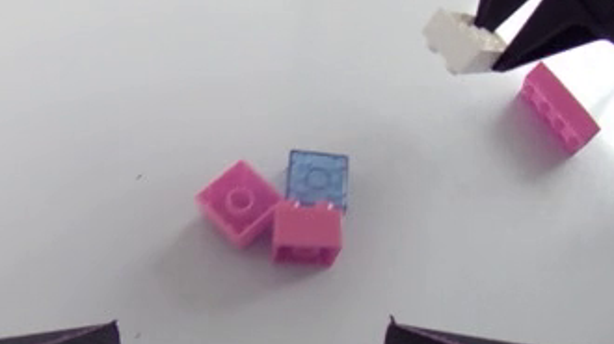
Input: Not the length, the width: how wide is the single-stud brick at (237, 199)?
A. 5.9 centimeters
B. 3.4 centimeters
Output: B
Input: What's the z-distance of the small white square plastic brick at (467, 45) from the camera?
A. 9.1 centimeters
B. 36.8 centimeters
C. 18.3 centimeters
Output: C
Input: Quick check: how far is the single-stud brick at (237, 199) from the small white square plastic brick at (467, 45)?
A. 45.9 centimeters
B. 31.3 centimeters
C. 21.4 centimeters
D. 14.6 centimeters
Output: D
